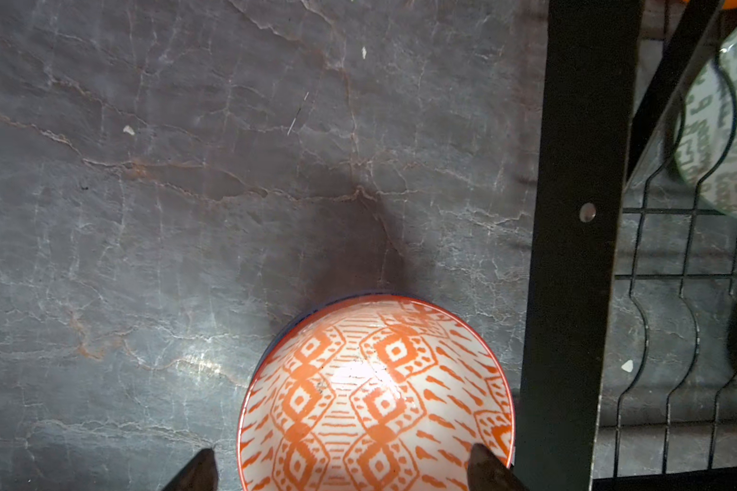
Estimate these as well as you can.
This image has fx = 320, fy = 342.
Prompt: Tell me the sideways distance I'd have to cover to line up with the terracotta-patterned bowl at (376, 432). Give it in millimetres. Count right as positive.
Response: 21

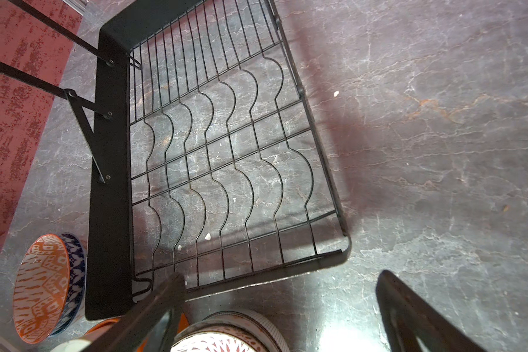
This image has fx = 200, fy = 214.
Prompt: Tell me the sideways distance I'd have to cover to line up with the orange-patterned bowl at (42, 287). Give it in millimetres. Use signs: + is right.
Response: -257

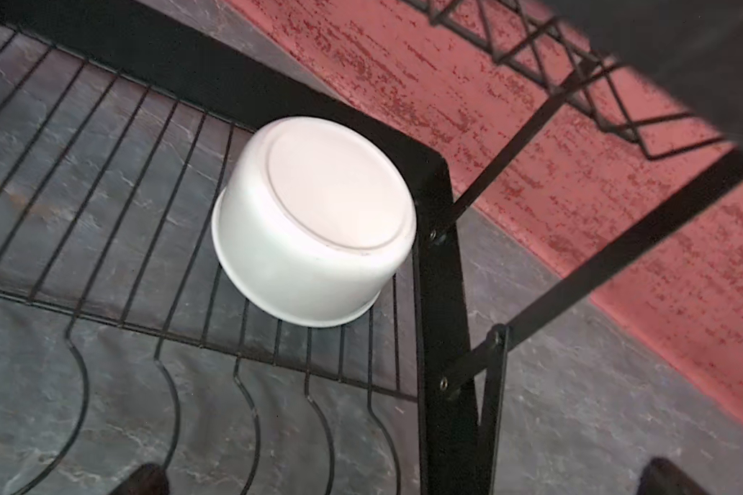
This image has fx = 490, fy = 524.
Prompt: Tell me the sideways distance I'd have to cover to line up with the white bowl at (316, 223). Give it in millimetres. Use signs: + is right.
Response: -37

